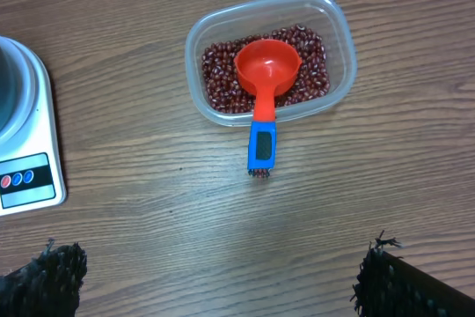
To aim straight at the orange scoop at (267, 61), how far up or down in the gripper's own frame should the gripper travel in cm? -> Up by 3.6 cm.
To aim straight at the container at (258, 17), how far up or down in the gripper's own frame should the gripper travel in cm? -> Up by 8.0 cm.
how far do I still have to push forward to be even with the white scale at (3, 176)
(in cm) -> 22.0 cm.
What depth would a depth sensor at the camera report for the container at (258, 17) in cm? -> 29.1 cm.
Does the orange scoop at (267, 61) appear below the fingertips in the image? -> No.
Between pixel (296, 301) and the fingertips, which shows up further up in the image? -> The fingertips.
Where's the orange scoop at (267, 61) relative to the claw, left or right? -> Right.
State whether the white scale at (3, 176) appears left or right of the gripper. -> Left.
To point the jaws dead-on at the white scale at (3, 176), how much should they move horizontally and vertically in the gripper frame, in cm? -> Left by 26.2 cm / down by 8.8 cm.
